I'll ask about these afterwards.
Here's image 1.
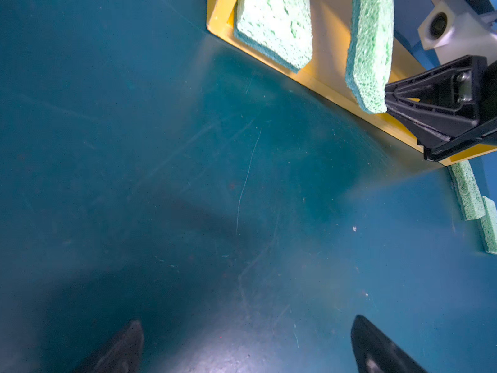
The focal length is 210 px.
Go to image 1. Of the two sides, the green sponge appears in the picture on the right.
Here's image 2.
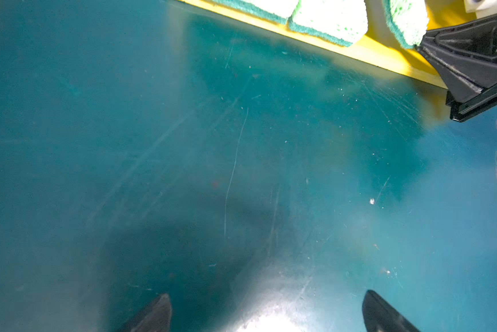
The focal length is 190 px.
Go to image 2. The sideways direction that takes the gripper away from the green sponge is left.
